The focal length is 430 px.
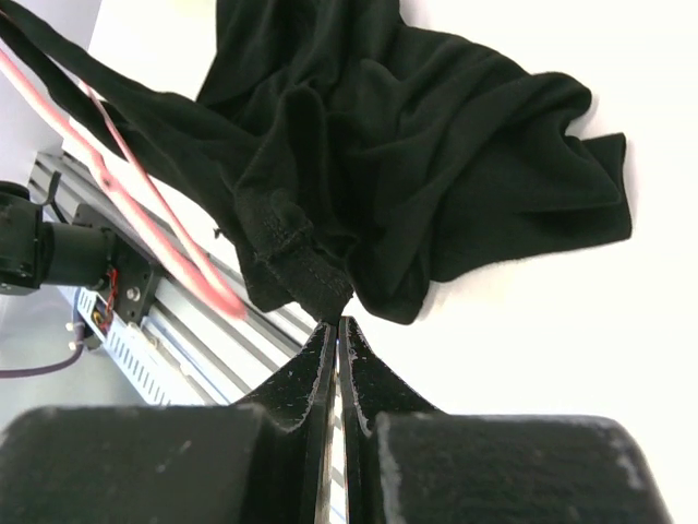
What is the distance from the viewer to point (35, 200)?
617 millimetres

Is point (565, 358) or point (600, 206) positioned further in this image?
point (565, 358)

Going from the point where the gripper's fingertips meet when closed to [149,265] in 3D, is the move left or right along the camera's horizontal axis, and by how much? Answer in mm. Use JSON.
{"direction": "left", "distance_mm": 184}

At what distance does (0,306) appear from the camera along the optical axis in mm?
645

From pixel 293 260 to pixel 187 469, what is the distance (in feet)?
0.428

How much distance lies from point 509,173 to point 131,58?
0.484 meters

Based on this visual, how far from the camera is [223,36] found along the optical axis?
30.5 cm

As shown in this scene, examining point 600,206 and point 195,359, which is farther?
point 195,359

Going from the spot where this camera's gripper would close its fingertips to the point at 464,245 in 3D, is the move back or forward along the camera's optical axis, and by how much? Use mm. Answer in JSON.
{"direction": "forward", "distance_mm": 65}

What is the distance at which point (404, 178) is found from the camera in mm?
201

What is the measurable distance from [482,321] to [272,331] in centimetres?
15.6

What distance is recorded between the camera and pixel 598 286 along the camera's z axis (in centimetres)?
19.3

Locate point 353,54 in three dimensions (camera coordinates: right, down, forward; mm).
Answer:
(3, -120, 241)

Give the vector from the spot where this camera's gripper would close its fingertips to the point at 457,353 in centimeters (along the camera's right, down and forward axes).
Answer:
(6.2, 2.7, 8.0)

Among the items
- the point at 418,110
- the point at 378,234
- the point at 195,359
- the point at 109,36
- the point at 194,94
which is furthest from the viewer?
the point at 109,36

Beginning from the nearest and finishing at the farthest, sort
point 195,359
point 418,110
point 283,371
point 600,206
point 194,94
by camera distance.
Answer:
1. point 283,371
2. point 600,206
3. point 418,110
4. point 195,359
5. point 194,94

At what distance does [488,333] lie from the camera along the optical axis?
0.221 metres

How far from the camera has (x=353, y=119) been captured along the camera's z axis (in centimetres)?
21.5

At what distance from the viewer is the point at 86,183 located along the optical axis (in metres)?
0.531

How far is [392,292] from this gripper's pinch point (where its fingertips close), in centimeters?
8.5

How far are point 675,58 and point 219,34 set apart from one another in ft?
0.926

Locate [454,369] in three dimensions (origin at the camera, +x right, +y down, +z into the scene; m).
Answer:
(0.057, 0.056, 0.229)

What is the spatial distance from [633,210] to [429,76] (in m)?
0.110

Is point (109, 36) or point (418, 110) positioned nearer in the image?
point (418, 110)

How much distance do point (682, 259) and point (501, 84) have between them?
10.7cm

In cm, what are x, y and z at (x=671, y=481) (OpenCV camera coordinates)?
(13.1, 8.8, 17.1)

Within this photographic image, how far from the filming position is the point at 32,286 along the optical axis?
15.09 inches
